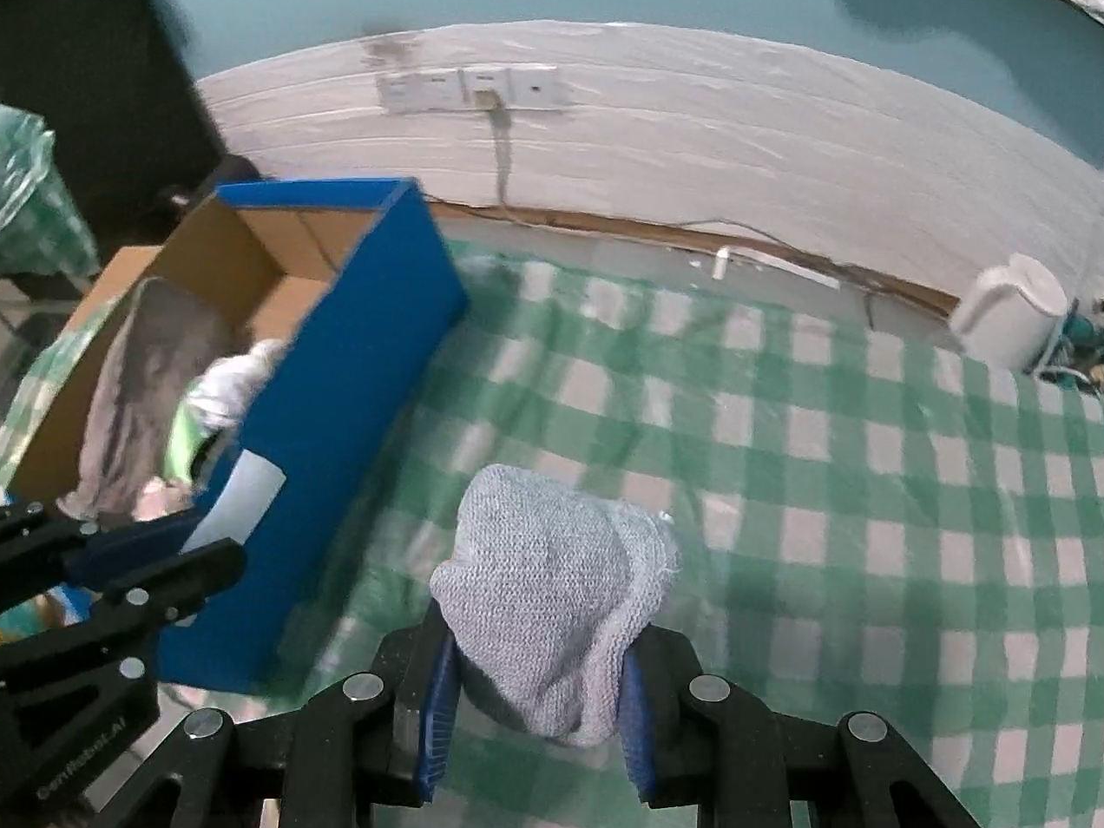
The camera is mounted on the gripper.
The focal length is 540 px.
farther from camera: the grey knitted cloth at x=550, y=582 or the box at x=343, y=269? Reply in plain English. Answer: The farther one is the box.
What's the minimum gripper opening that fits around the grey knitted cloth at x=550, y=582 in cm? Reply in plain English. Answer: Somewhere near 3.8 cm.
